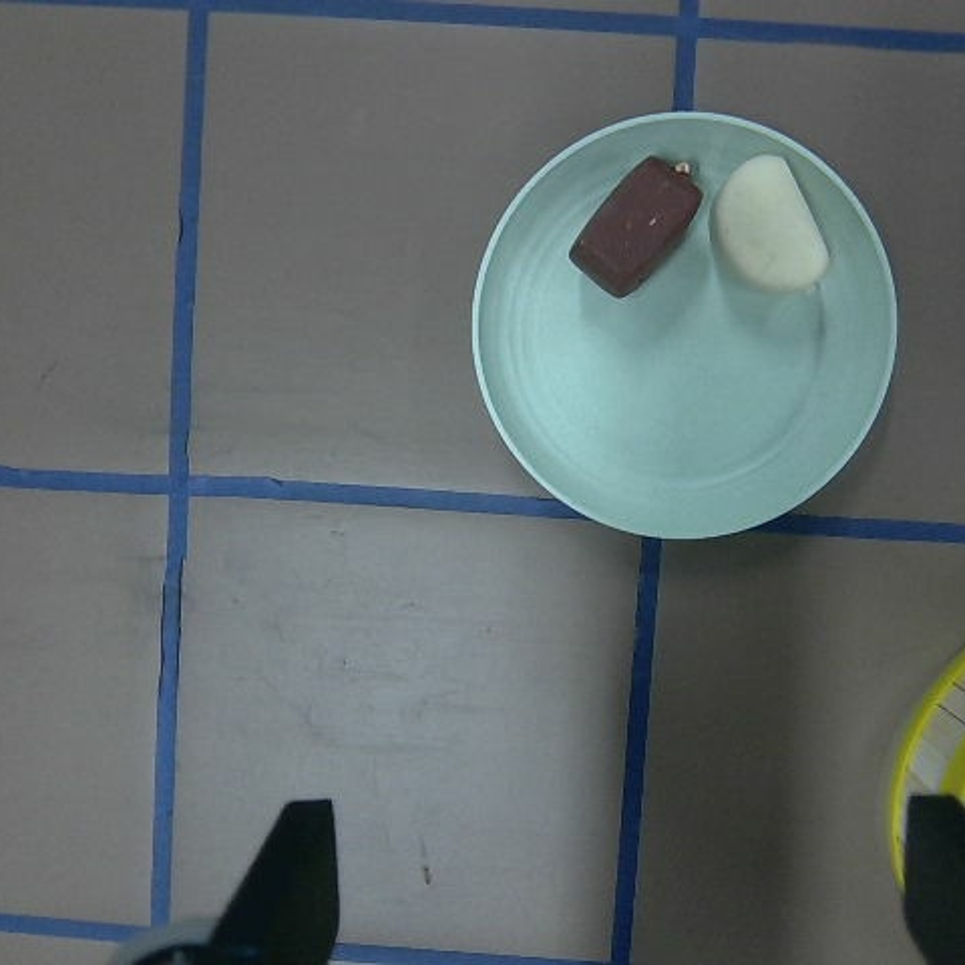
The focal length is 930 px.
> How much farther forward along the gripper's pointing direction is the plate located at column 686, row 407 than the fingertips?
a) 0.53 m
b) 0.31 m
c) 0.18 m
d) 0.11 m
b
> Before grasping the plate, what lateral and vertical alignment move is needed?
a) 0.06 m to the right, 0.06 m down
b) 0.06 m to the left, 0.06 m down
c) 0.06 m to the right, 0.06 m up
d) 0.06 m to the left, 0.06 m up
c
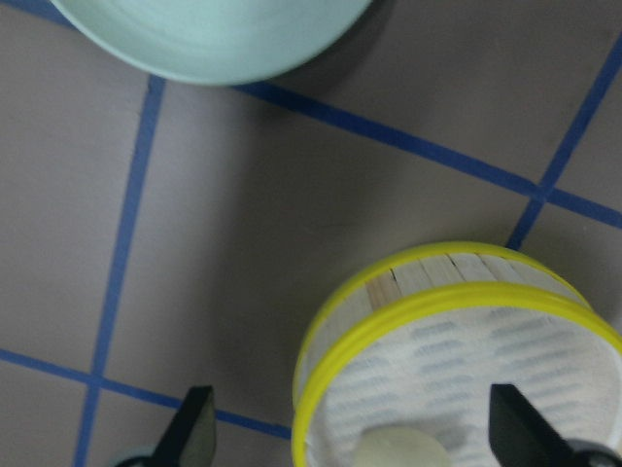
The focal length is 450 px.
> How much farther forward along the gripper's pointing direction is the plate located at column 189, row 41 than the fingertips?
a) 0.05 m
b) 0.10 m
b
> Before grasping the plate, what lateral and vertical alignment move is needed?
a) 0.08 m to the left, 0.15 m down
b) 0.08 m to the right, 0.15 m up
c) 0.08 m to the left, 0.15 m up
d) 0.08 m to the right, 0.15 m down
c
